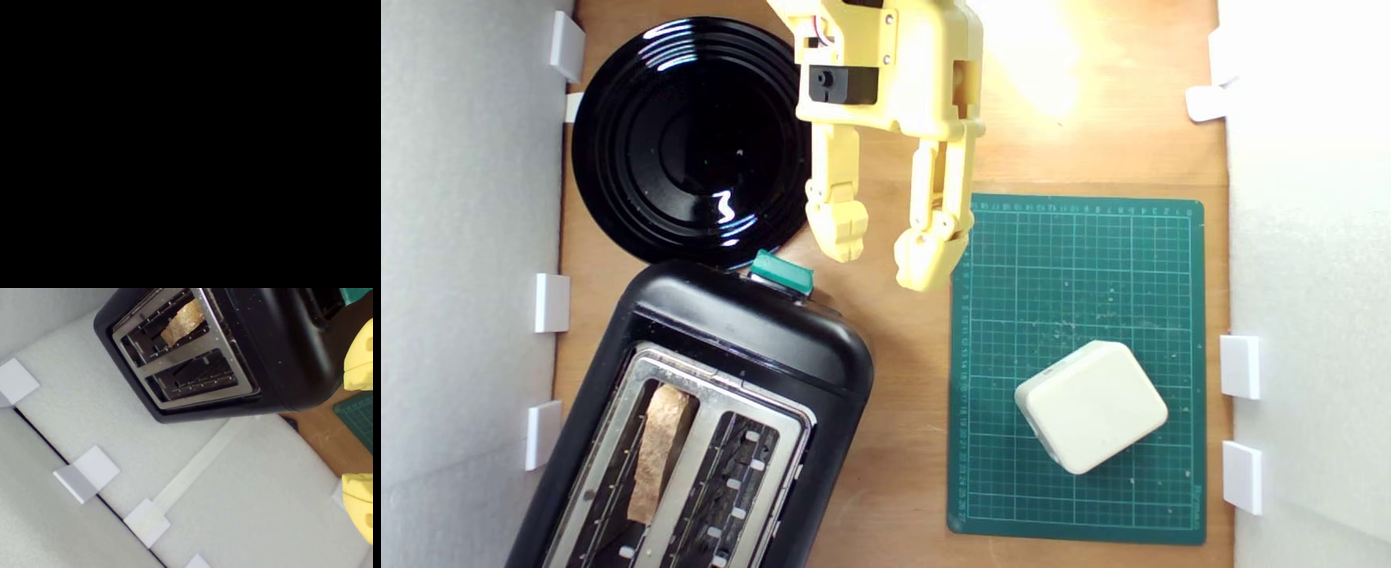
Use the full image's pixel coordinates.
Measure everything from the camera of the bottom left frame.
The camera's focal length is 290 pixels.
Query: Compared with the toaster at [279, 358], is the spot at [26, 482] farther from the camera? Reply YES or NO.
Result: YES.
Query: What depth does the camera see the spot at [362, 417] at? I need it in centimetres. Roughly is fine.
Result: 60 cm.
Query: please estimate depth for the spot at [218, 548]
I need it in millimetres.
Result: 584 mm.
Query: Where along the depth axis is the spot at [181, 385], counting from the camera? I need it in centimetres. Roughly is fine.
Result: 52 cm.
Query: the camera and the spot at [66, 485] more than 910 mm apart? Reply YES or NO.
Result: NO.
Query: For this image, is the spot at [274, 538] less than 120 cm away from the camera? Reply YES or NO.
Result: YES.
